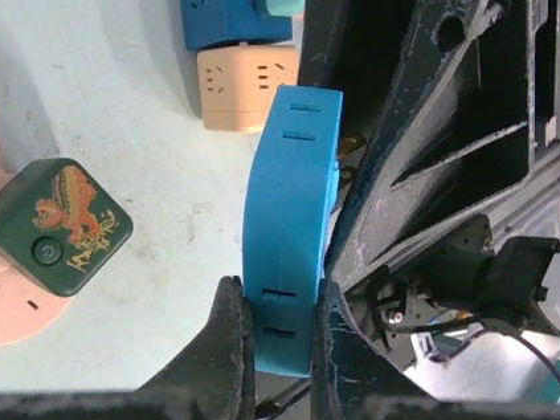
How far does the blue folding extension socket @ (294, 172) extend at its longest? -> 2.6 inches
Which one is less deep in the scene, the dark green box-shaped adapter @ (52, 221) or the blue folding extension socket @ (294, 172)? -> the blue folding extension socket
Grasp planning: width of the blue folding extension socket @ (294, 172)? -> 0.7 inches
